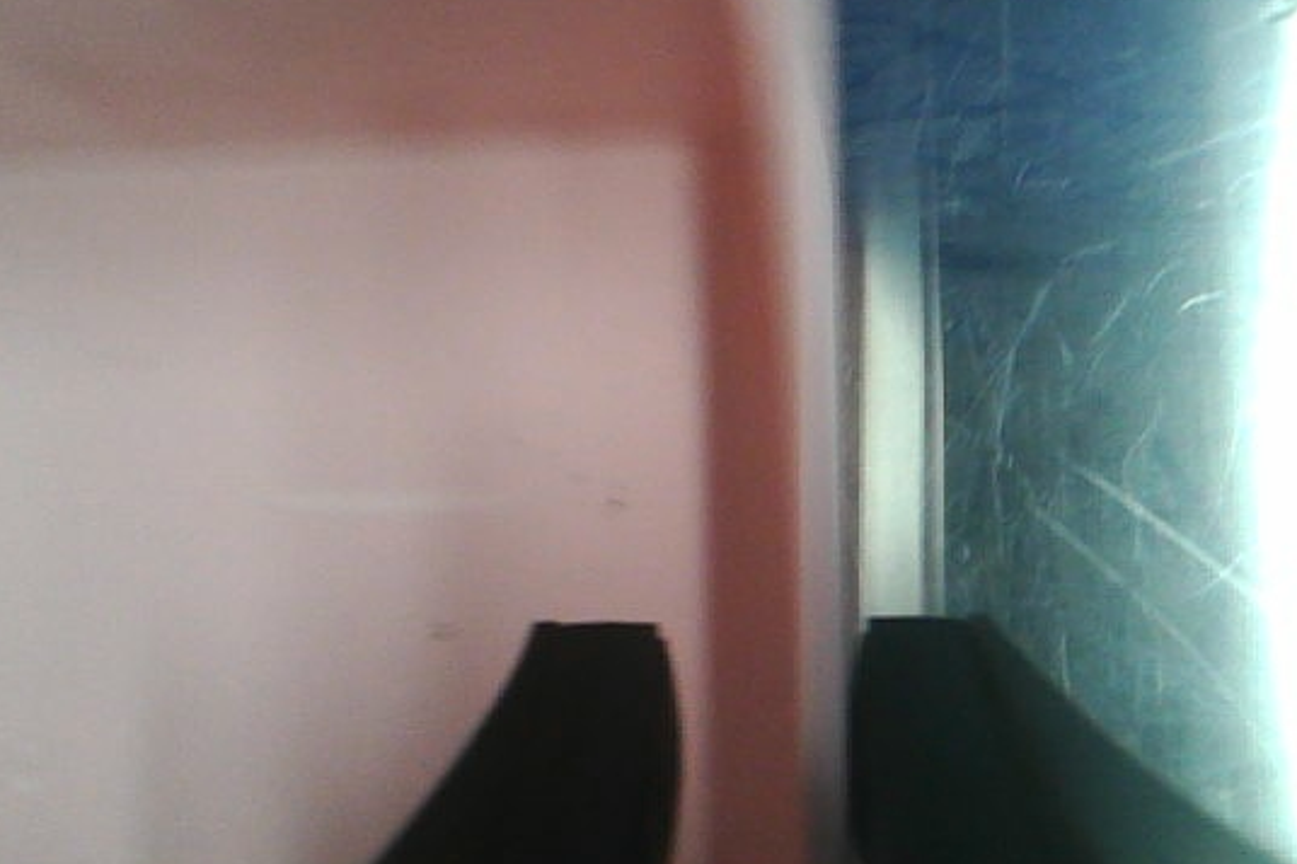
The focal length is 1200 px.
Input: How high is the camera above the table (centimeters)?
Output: 22.1 centimetres
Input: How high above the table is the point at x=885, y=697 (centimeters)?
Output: 12.3 centimetres
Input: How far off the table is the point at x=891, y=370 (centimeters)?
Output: 0.0 centimetres
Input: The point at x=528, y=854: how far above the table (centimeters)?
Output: 14.4 centimetres
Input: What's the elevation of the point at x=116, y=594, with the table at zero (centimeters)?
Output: 0.0 centimetres
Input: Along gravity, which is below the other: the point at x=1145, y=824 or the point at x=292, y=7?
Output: the point at x=292, y=7
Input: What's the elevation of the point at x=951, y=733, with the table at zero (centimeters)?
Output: 12.6 centimetres
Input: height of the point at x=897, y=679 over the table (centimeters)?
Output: 12.0 centimetres
